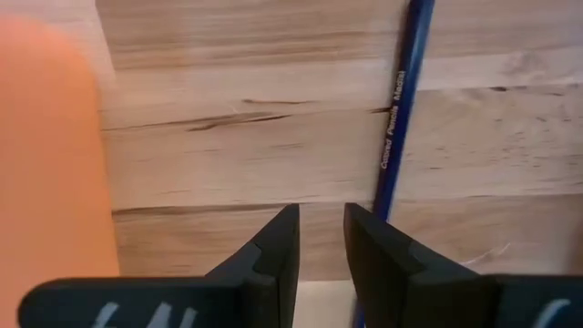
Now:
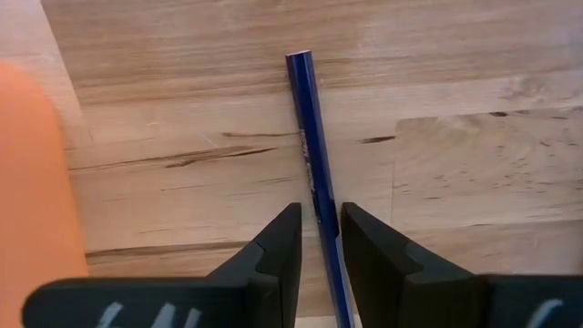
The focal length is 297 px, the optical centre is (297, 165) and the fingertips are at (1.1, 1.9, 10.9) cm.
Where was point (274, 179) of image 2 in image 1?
[289, 144]
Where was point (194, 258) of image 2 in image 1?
[212, 219]
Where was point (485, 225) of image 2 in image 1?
[482, 196]
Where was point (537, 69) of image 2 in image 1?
[536, 46]
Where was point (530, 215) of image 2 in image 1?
[526, 188]
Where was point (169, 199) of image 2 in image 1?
[191, 162]
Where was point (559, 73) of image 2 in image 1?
[557, 50]
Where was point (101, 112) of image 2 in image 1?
[133, 76]
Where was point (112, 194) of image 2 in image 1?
[139, 155]
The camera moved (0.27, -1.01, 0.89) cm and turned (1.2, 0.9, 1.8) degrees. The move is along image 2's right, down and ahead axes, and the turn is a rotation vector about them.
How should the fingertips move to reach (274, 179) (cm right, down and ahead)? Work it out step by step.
Same point in image 1: (289, 144)
Lens distortion: small
Without the rotation = (289, 144) rotated by (-1.2, -0.9, -1.8) degrees = (284, 151)
Parallax in y = 151 - 179 = -28 px
Pixels from centre = 151 - 165 = -14 px
Depth = (focal length · move down - pixels from centre · move ahead) / parallax = (297 · (-1.01) - (-14) · 0.89) / (-28) = (-299.97 - (-12.46)) / (-28) = -287.51 / (-28) = 10.3 cm
Right of the camera = (x - centre x) · depth / focal length = (274 - 297) · 10.3 / 297 = -0.8 cm
Down from the camera = (y - centre y) · depth / focal length = (179 - 165) · 10.3 / 297 = 0.5 cm
From the fingertips = (right, down, depth) - fingertips = (-0.8, 0.5, 10.3) - (1.1, 1.9, 10.9) = (-1.9, -1.4, -0.6) cm
Between the fingers? maybe
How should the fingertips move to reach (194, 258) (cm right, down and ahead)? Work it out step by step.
Same point in image 1: (212, 219)
Lens distortion: small
Without the rotation = (212, 219) rotated by (-1.2, -0.9, -1.8) degrees = (208, 228)
Parallax in y = 228 - 258 = -30 px
Pixels from centre = 228 - 165 = 63 px
Depth = (focal length · move down - pixels from centre · move ahead) / parallax = (297 · (-1.01) - 63 · 0.89) / (-30) = (-299.97 - 56.07) / (-30) = -356.04 / (-30) = 11.9 cm
Right of the camera = (x - centre x) · depth / focal length = (194 - 297) · 11.9 / 297 = -4.1 cm
Down from the camera = (y - centre y) · depth / focal length = (258 - 165) · 11.9 / 297 = 3.7 cm
From the fingertips = (right, down, depth) - fingertips = (-4.1, 3.7, 11.9) - (1.1, 1.9, 10.9) = (-5.2, 1.8, 1.0) cm
Between the fingers? no
